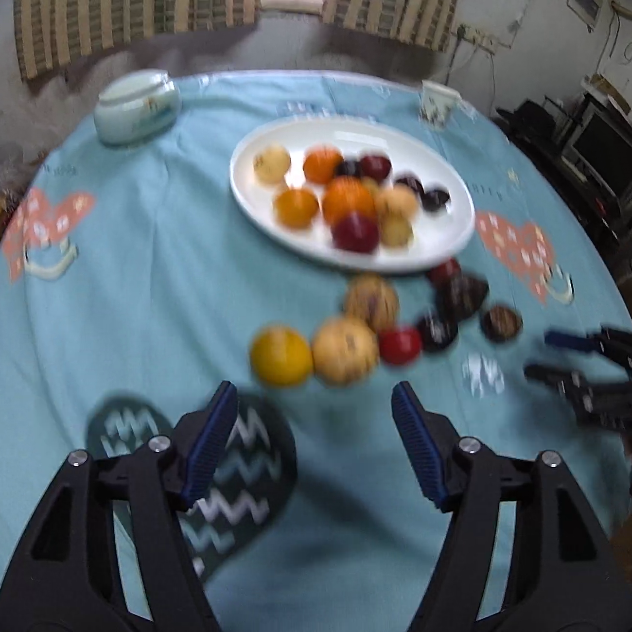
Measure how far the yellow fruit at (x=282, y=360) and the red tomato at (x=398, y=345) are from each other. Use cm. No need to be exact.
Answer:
8 cm
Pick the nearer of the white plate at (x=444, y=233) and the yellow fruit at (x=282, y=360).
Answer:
The yellow fruit
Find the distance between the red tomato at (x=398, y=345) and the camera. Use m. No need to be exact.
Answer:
0.20 m
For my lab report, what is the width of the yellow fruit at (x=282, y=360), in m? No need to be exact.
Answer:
0.04 m
